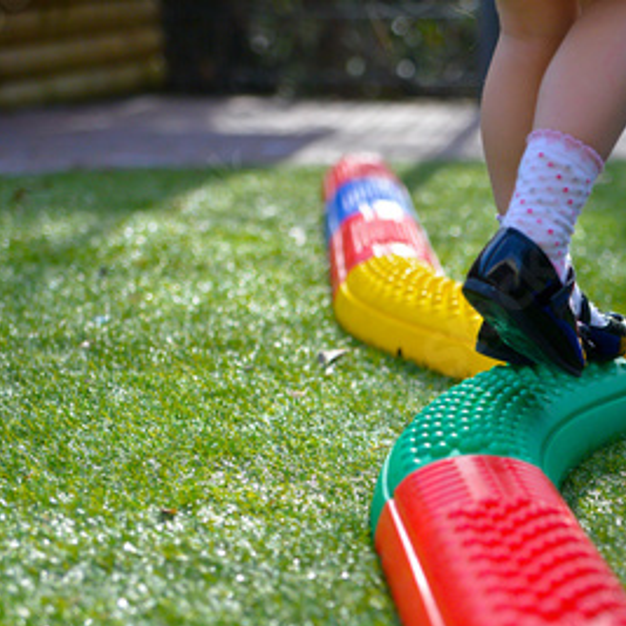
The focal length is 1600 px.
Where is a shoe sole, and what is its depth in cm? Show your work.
Location: (519, 327)
Edges: (465, 282), (577, 376)
Size in pixels = √((577 - 465)² + (376 - 282)²) = 146 px
True size ≈ 12.9 cm
Depth = focal length · true size / size in pixels = 1600 · 12.9 / 146 = 141.4 cm
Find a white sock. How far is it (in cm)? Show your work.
Location: (552, 193)
Edges: (559, 132), (559, 277)
Size in pixels = 277 - 132 = 145 px
True size ≈ 12.6 cm
Depth = focal length · true size / size in pixels = 1600 · 12.6 / 145 = 139.0 cm
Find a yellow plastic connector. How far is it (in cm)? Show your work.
Location: (411, 315)
Edges: (348, 277), (495, 364)
Size in pixels = √((495 - 348)² + (364 - 277)²) = 171 px
True size ≈ 19.4 cm
Depth = focal length · true size / size in pixels = 1600 · 19.4 / 171 = 181.5 cm
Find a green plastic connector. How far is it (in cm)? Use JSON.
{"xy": [524, 420], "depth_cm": 143.4}
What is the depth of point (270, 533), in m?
1.353
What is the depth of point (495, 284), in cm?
137.6
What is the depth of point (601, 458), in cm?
152.6
